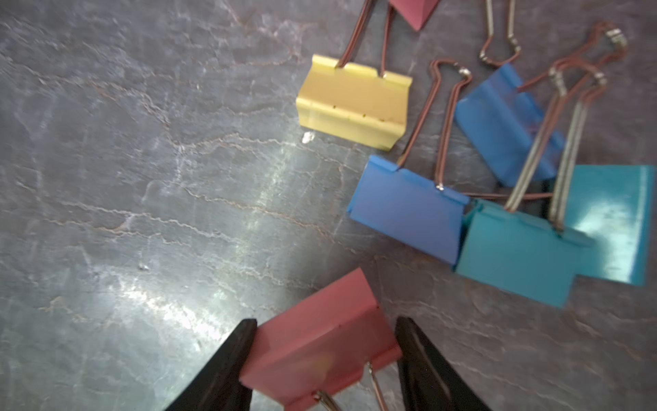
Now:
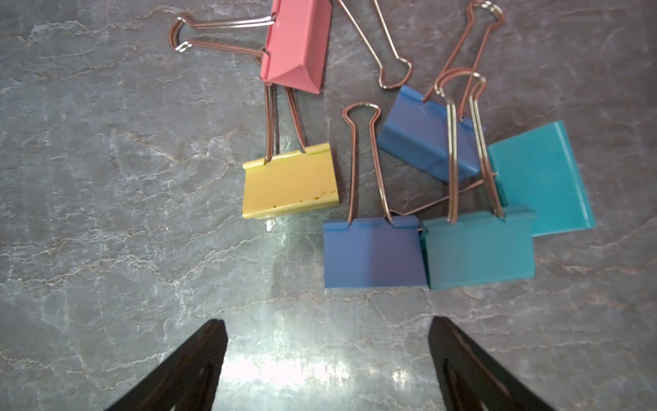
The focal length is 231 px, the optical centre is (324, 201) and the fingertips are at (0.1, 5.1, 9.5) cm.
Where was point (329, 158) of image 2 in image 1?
[405, 94]
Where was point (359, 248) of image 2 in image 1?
[398, 196]
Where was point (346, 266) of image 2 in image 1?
[377, 206]
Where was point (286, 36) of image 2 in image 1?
out of view
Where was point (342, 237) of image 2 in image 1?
[385, 178]
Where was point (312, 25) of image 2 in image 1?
out of view
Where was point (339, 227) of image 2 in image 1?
[387, 167]
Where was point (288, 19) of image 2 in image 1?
out of view
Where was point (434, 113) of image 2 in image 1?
[521, 107]
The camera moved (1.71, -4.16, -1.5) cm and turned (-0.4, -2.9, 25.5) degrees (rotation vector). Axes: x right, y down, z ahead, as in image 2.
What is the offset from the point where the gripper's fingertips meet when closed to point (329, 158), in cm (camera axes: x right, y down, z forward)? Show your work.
Same point in image 1: (405, 94)
Lens distortion: small
Corrected for the turn = (405, 94) rotated by (0.4, 2.9, -25.5) degrees = (363, 63)
Disparity in y = 63 − 158 = -95 px
Pixels from centre = 63 − 201 = -138 px
Depth = (focal length × move down − pixels from centre × move ahead) / disparity = (231 × (-4.16) − (-138) × (-1.5)) / (-95) = (-960.96 − 207) / (-95) = -1167.96 / (-95) = 12.3 cm
Right of the camera = (x − centre x) × depth / focal length = (329 − 324) × 12.3 / 231 = 0.3 cm
Down from the camera = (y − centre y) × depth / focal length = (158 − 201) × 12.3 / 231 = -2.3 cm
Offset = (right, down, depth) − fingertips = (0.3, -2.3, 12.3) − (0.1, 5.1, 9.5) = (0.2, -7.4, 2.8) cm
Is that point where the fingertips would close? no
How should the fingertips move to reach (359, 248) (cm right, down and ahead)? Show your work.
Same point in image 1: (398, 196)
Lens distortion: small
Corrected for the turn = (398, 196) rotated by (0.4, 2.9, -25.5) degrees = (401, 160)
Disparity in y = 160 − 248 = -88 px
Pixels from centre = 160 − 201 = -41 px
Depth = (focal length × move down − pixels from centre × move ahead) / disparity = (231 × (-4.16) − (-41) × (-1.5)) / (-88) = (-960.96 − 61.5) / (-88) = -1022.46 / (-88) = 11.6 cm
Right of the camera ≈ 1.8 cm
Down from the camera ≈ 2.2 cm
Offset = (right, down, depth) − fingertips = (1.8, 2.2, 11.6) − (0.1, 5.1, 9.5) = (1.7, -2.9, 2.1) cm
Is that point where the fingertips would close? no
